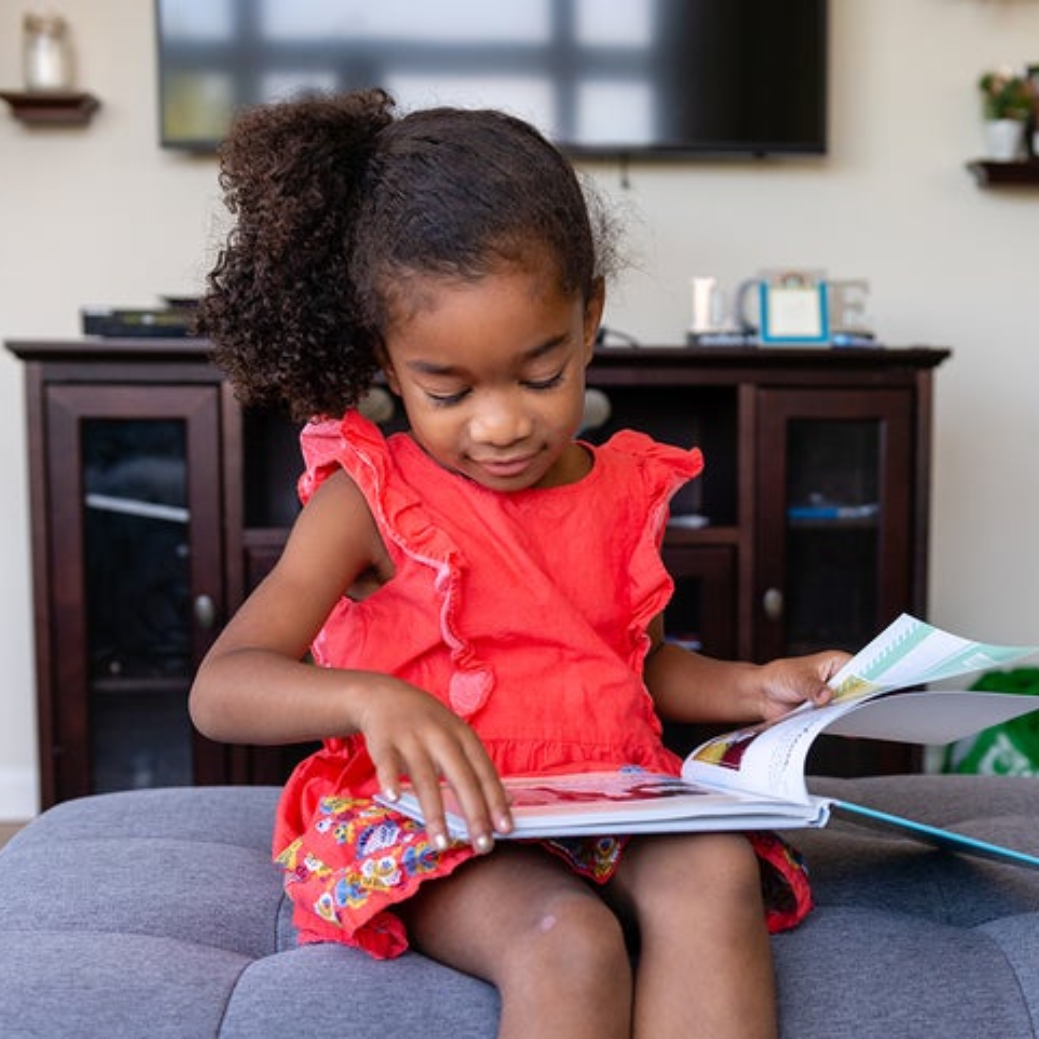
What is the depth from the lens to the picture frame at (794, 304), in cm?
226.8
